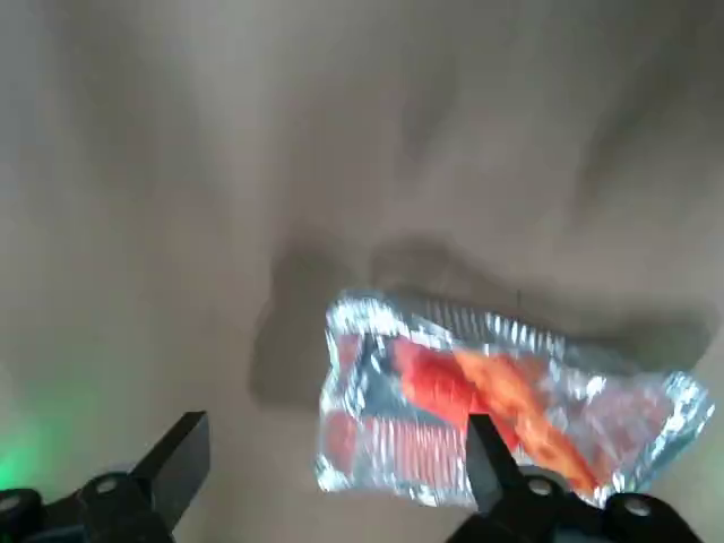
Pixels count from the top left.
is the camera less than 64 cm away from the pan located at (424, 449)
Yes.

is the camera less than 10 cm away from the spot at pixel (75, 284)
No.

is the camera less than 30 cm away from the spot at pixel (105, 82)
Yes.

